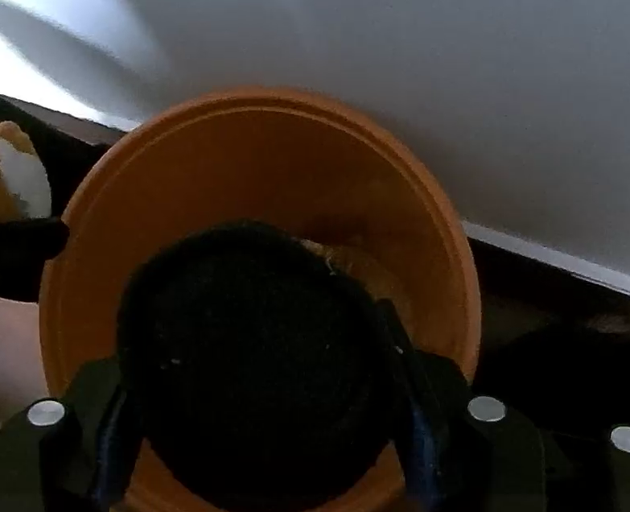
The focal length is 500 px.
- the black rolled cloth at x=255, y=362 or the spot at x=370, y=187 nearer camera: The black rolled cloth at x=255, y=362.
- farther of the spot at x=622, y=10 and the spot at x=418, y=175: The spot at x=418, y=175.
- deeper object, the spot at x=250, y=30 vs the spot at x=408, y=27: The spot at x=250, y=30.
